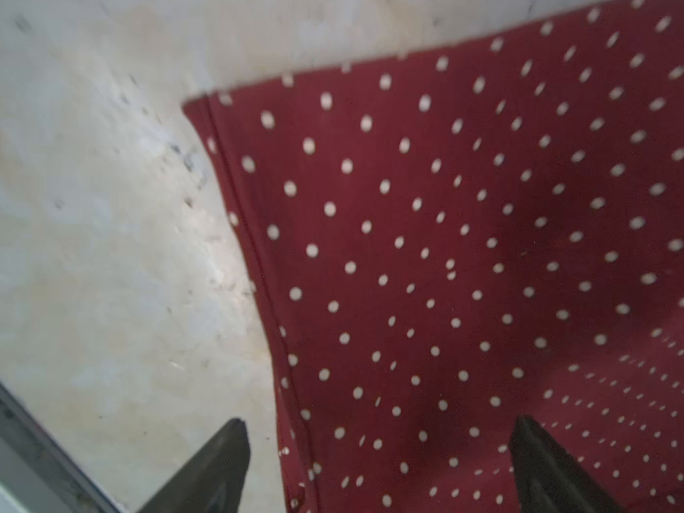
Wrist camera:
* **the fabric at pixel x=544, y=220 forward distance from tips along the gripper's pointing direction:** 4 cm
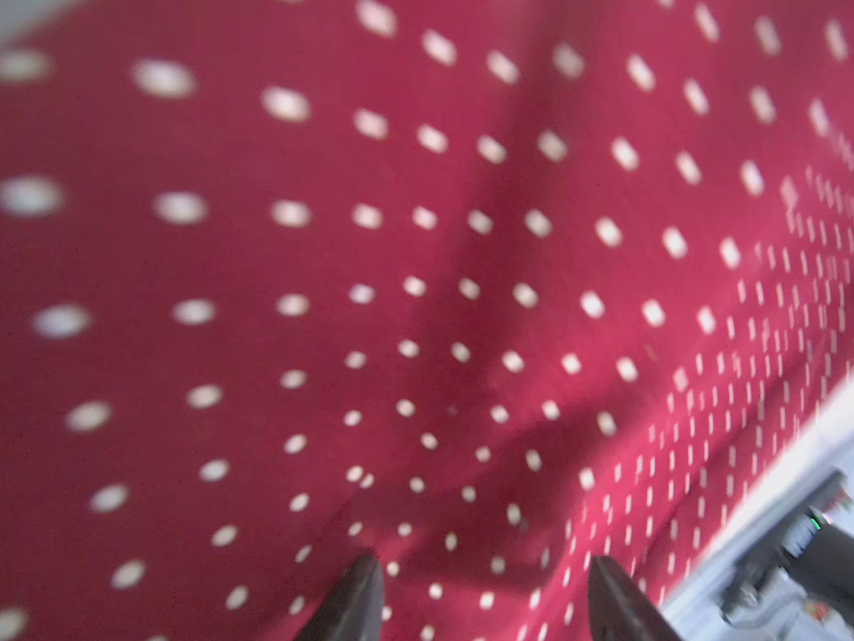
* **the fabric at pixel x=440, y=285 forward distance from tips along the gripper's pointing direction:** 2 cm
